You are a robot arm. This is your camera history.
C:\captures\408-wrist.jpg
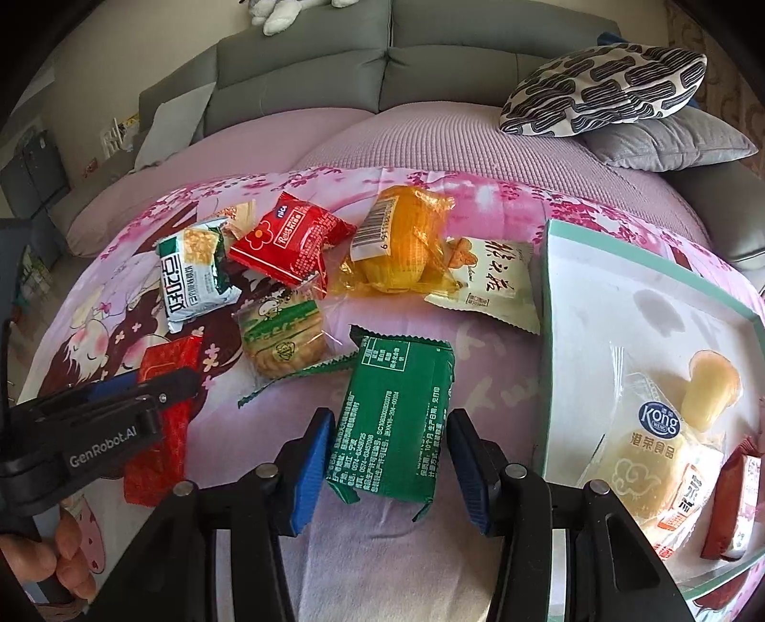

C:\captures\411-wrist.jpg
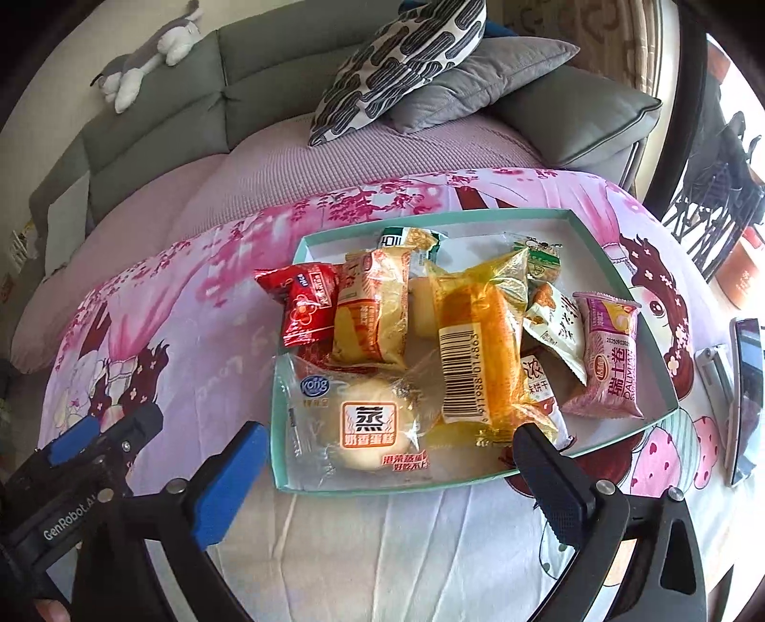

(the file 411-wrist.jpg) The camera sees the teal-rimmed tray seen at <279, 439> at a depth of 18 centimeters.
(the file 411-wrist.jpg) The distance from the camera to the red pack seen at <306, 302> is 20 centimeters.
